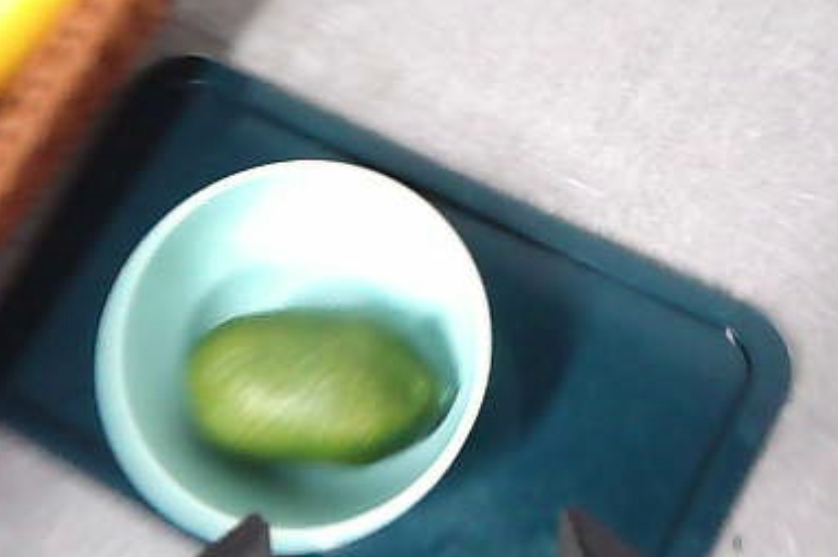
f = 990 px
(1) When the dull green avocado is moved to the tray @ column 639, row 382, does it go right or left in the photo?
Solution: Right.
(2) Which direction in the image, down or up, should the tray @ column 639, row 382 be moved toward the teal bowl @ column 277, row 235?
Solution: Up.
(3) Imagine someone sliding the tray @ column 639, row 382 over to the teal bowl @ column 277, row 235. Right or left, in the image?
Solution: Left.
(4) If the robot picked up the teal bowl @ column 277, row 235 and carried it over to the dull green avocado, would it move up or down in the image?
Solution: Down.
